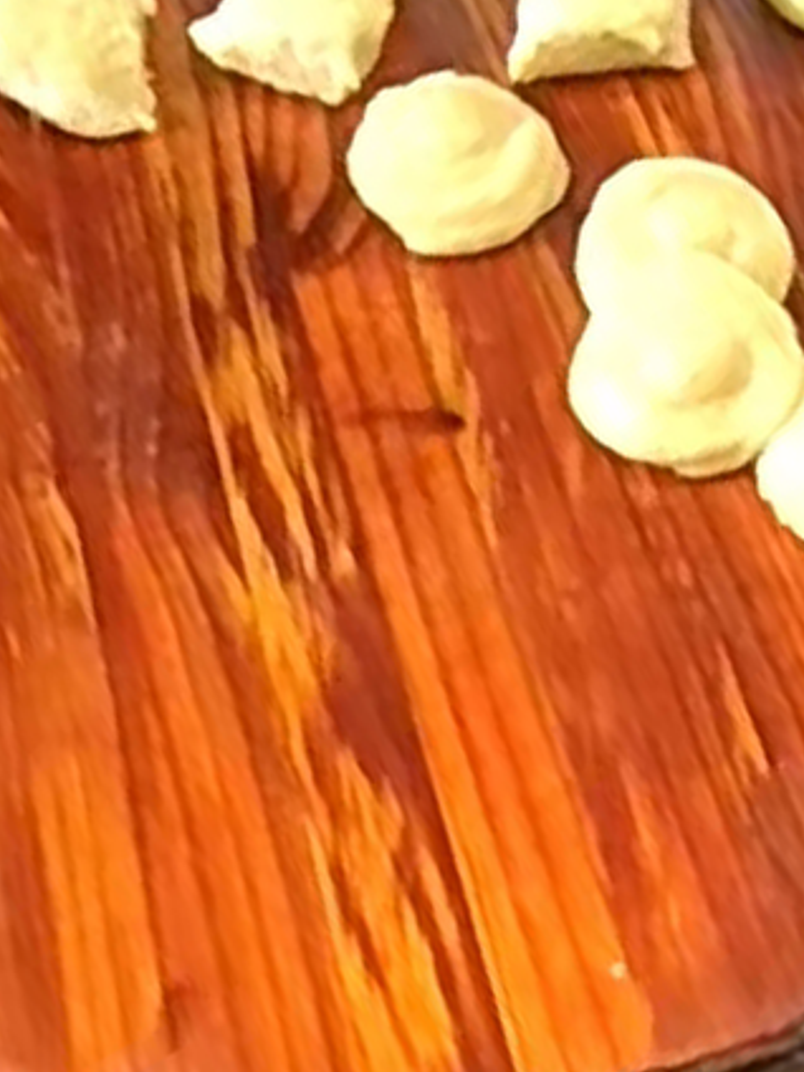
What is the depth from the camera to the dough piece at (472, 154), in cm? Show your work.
Opposite edges: (345, 165), (569, 165)
Real span parallel to the image plane: about 8.9 cm
Span in pixels = 569 - 345 = 224 px
Focal length: about 1900 px
Distance from the camera = focal length * real span / span in pixels = 1900 * 8.9 / 224 = 75.5 cm
